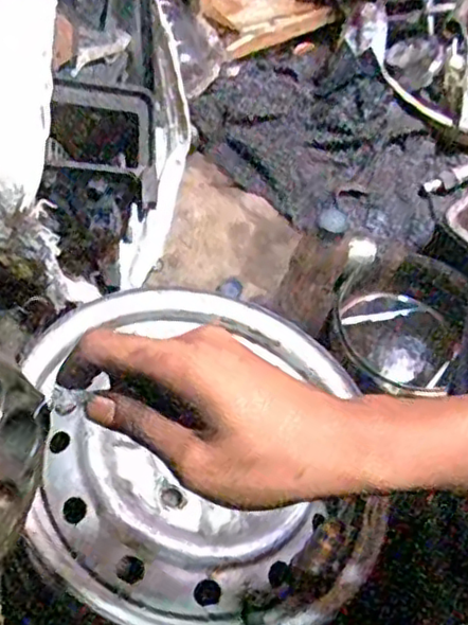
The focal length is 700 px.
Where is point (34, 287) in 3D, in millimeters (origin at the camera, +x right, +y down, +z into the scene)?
(-227, -28, 784)

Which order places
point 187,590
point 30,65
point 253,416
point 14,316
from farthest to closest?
point 14,316 > point 30,65 > point 187,590 > point 253,416

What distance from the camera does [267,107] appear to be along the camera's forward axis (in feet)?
3.466

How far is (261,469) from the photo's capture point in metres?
0.307

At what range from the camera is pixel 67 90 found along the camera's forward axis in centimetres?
75.2

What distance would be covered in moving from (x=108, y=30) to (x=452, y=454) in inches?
27.66

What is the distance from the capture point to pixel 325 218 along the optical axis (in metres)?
1.014

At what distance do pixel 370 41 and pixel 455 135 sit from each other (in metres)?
0.206

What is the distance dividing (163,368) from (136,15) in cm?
65.7

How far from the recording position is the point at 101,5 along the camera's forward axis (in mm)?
823

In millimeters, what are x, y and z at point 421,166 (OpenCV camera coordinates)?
(273, -211, 1033)

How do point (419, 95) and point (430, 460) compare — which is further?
point (419, 95)

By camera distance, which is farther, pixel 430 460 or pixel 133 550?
pixel 133 550

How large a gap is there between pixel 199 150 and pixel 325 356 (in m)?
0.433

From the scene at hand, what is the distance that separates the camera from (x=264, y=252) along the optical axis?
3.103ft

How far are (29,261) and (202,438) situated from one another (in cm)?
51.2

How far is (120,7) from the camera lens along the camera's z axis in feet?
2.725

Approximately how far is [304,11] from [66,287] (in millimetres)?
640

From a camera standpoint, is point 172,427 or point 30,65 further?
point 30,65

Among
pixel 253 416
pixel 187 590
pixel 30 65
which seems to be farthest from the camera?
pixel 30 65

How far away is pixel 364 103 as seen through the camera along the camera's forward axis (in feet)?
3.437

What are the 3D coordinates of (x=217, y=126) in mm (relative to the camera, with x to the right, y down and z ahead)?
(-25, -274, 1036)

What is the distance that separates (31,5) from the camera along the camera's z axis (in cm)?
76.2
